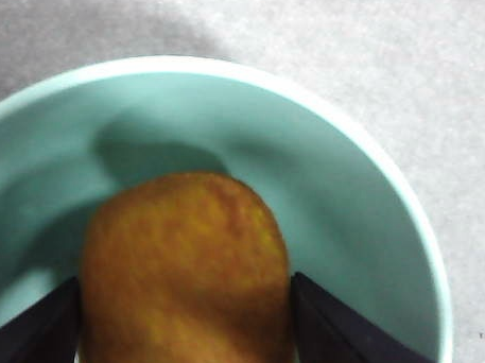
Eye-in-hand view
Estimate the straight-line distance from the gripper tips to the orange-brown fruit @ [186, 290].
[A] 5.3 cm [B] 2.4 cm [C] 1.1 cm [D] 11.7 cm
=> [B]
